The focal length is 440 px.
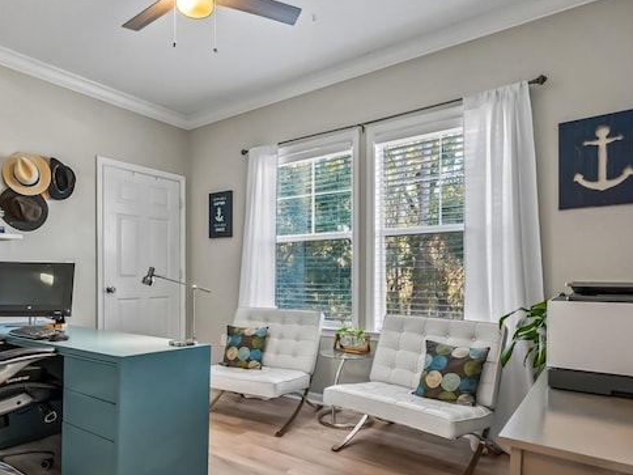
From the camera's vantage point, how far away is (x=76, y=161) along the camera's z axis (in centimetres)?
367

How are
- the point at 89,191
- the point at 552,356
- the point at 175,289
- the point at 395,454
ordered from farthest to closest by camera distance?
the point at 175,289
the point at 89,191
the point at 395,454
the point at 552,356

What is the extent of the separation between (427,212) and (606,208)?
1.06 metres

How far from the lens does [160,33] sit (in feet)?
10.00

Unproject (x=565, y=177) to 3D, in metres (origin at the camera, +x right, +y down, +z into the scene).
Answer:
(1.46, -0.34, 2.74)

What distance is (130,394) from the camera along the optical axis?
5.74 ft

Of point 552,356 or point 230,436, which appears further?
point 230,436

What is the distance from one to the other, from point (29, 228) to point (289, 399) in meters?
2.53

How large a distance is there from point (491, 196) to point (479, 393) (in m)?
1.22

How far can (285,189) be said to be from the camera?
4019 millimetres

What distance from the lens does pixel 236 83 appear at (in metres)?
3.89

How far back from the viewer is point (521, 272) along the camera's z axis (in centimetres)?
277

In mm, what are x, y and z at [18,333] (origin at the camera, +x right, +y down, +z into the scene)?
(-1741, 558, 2392)

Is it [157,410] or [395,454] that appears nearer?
[157,410]

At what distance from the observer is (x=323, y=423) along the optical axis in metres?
3.15

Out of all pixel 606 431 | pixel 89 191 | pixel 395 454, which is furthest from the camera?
pixel 89 191

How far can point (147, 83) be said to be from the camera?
382 cm

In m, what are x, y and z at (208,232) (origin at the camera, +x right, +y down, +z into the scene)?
(-1.12, -0.05, 4.44)

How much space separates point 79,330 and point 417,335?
2257mm

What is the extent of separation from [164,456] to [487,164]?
254 cm

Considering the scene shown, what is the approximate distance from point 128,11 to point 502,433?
10.0 feet

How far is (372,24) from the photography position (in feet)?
10.1

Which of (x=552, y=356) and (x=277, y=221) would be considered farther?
(x=277, y=221)
